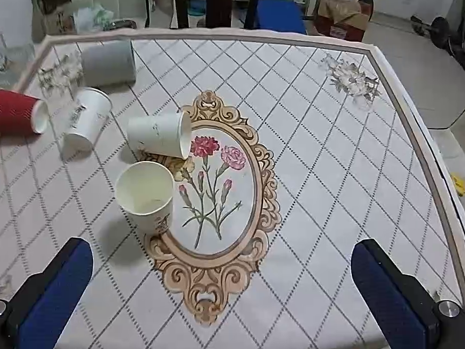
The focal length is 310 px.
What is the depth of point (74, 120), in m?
0.467
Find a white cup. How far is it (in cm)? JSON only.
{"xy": [145, 183], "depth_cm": 38.2}
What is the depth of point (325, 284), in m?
0.383
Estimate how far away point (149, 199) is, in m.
0.383
